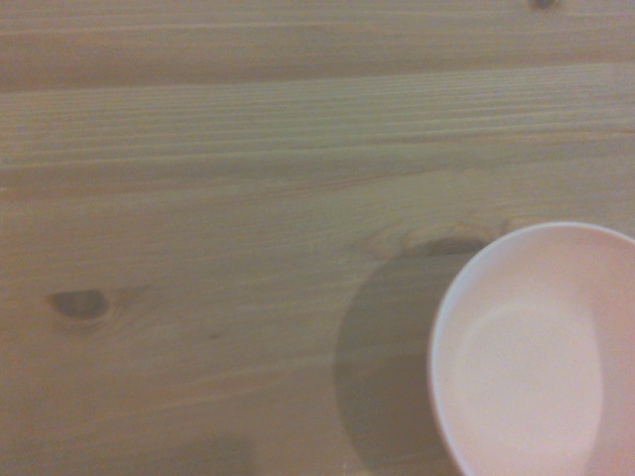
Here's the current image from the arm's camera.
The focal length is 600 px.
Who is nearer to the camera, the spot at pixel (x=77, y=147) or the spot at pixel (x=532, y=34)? The spot at pixel (x=77, y=147)
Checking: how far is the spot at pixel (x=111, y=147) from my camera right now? Approx. 30.7 centimeters
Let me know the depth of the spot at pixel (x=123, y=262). Approx. 28.9 centimeters
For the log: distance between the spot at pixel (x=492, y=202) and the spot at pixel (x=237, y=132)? Approx. 14.2 centimeters
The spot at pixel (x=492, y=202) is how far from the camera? Approx. 32.5 centimeters
